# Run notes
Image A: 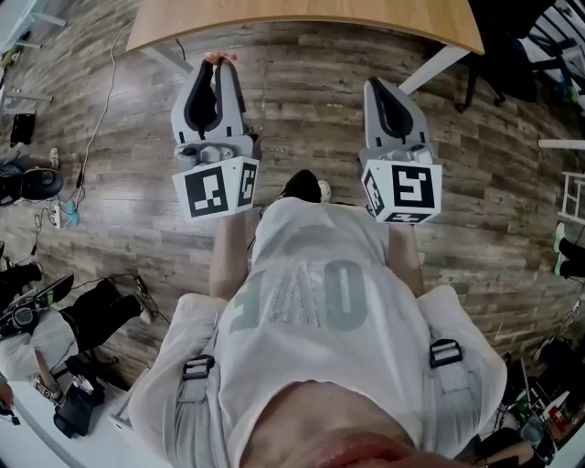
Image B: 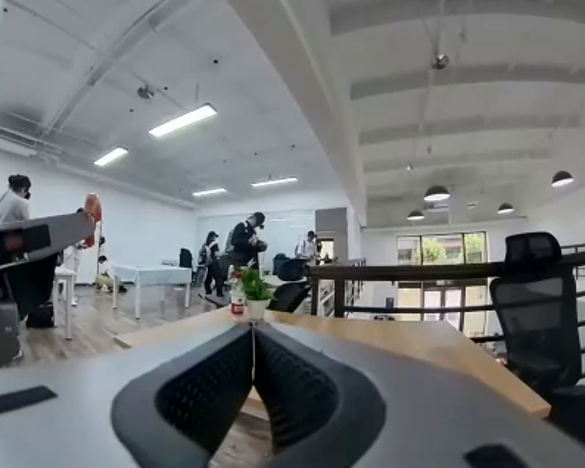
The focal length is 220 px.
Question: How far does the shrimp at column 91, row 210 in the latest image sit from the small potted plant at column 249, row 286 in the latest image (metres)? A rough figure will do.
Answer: Just about 0.9 meters.

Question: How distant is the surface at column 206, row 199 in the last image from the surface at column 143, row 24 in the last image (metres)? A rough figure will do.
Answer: Close to 5.3 meters.

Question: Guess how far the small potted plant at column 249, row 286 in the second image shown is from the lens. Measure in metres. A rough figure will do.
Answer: Roughly 1.1 meters.

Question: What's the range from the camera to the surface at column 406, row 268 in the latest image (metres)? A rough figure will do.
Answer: Close to 1.2 meters.

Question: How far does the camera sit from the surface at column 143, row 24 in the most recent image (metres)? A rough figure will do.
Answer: Somewhere near 1.5 meters.

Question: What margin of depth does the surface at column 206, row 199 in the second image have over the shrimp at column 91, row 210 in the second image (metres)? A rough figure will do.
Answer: My estimate is 6.4 meters.

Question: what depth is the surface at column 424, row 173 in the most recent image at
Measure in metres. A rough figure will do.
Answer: Somewhere near 5.8 meters.

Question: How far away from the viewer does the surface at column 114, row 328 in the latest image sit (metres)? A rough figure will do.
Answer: Roughly 2.2 meters from the viewpoint.

